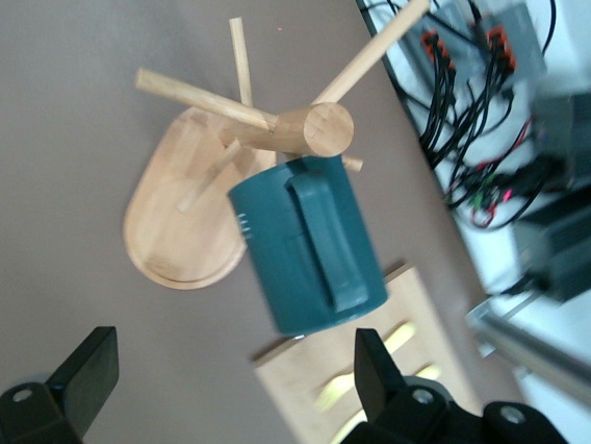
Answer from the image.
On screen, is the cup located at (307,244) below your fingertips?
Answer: nope
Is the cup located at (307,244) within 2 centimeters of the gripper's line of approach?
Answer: nope
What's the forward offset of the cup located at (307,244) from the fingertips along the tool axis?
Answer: 0.061 meters
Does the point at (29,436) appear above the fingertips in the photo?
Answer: nope
